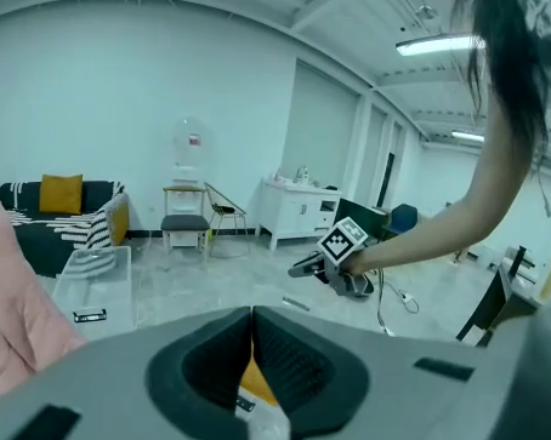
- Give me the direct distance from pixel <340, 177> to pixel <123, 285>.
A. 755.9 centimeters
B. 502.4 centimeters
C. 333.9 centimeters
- C
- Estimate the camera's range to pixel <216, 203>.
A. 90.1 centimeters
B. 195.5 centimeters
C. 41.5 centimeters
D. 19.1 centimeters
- B
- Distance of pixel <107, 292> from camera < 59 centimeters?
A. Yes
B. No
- B
